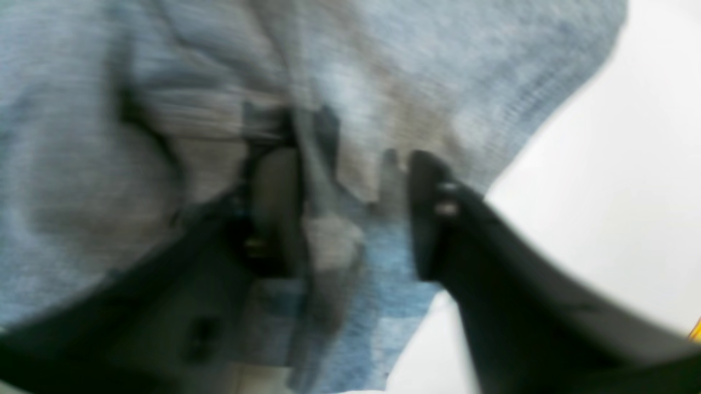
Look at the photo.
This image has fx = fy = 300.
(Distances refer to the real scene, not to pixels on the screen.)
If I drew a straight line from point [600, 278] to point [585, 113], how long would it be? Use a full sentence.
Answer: Between point [600, 278] and point [585, 113], the distance is 11.4 centimetres.
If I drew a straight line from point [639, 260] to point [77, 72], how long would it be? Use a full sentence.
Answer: Between point [639, 260] and point [77, 72], the distance is 30.3 centimetres.
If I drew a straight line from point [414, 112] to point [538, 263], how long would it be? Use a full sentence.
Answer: Between point [414, 112] and point [538, 263], the distance is 7.2 centimetres.
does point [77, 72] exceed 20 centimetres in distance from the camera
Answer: no
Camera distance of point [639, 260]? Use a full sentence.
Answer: Point [639, 260] has a depth from the camera of 19.1 centimetres.
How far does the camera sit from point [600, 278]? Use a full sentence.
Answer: The distance from the camera to point [600, 278] comes out to 19.2 centimetres.
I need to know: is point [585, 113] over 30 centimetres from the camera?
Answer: no
